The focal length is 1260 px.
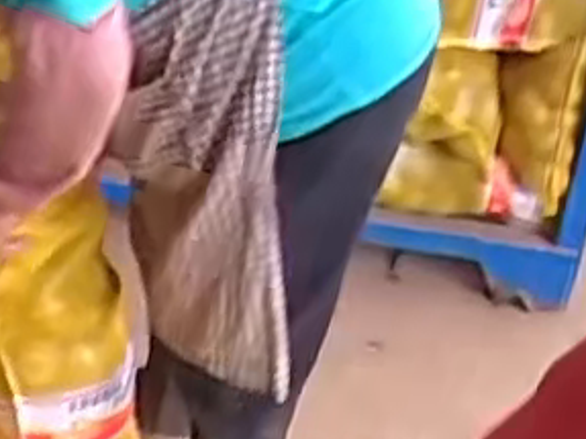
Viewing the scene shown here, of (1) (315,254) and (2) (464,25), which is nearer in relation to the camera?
(1) (315,254)

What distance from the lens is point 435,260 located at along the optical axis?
243.3 cm

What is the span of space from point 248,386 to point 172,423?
57.7 centimetres

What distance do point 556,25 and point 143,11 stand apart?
1110 millimetres

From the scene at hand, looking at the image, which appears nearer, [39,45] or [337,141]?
[39,45]

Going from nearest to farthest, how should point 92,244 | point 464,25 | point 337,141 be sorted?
point 337,141
point 92,244
point 464,25

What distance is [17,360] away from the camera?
4.835 ft

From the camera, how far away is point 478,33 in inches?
83.00

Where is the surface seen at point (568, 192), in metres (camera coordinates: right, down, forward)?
(0.511, -0.049, 2.328)

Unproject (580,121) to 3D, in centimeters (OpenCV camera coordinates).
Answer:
(50.6, -17.2, 221.2)

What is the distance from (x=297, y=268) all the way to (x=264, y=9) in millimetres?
301

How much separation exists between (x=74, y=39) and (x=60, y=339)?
0.48m

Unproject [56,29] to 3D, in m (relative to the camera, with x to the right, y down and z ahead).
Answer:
(-0.218, -0.175, 1.160)

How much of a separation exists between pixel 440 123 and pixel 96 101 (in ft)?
3.56

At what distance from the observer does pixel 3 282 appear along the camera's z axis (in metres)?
1.37

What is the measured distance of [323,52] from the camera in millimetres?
1238

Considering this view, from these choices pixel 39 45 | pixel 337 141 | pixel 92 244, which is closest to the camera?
pixel 39 45

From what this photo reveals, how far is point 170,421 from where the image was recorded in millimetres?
1988

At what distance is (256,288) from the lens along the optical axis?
1.37 meters

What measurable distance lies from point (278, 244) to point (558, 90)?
1011 mm

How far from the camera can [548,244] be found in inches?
94.25

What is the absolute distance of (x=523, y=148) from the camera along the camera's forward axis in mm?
2254

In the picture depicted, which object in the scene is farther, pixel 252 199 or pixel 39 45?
pixel 252 199
